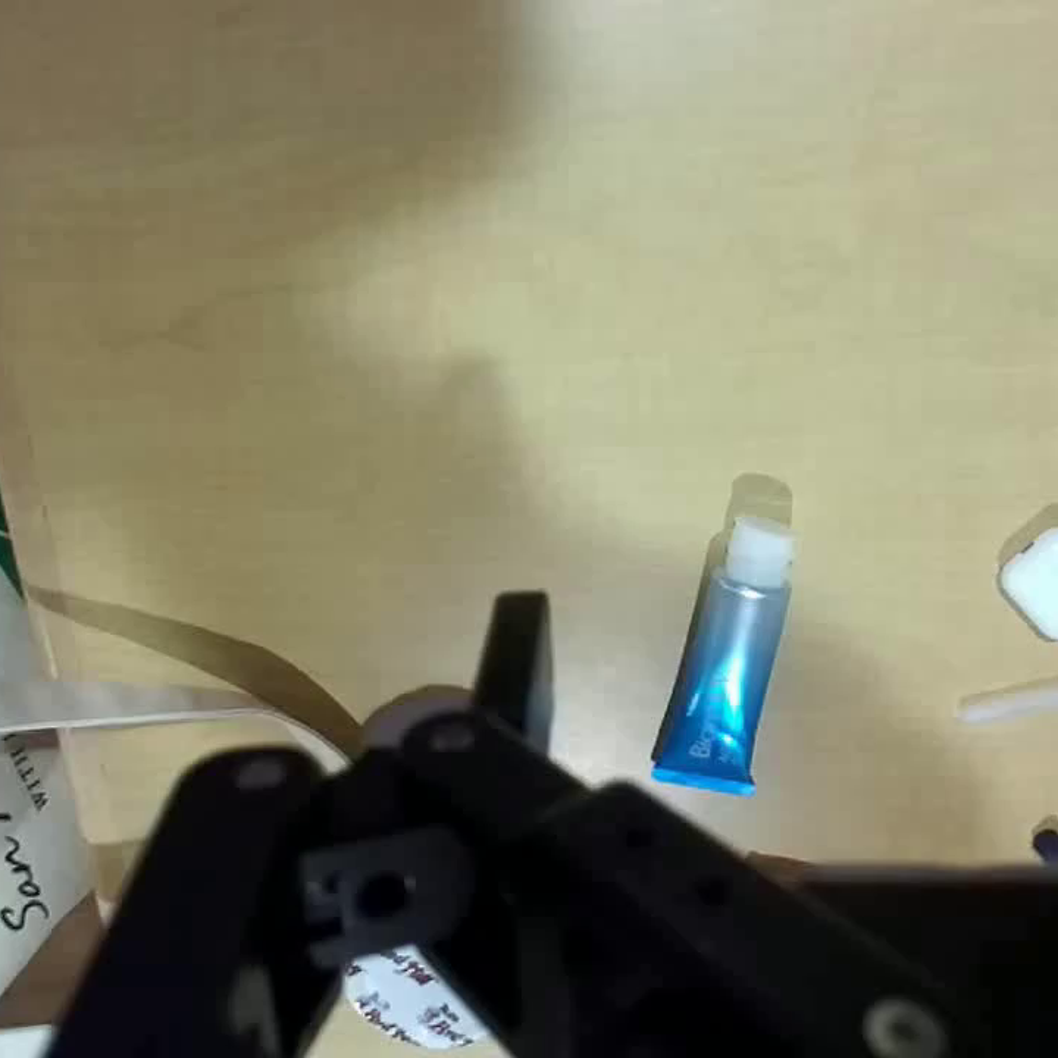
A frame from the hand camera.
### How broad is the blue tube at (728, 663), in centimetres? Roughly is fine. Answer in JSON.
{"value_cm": 4}

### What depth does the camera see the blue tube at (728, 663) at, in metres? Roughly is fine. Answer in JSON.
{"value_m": 0.53}

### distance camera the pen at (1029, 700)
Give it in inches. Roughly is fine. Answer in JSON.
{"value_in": 22}

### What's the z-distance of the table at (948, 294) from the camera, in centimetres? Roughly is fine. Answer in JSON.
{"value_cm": 50}

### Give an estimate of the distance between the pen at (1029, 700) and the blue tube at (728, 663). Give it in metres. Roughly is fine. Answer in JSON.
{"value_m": 0.17}

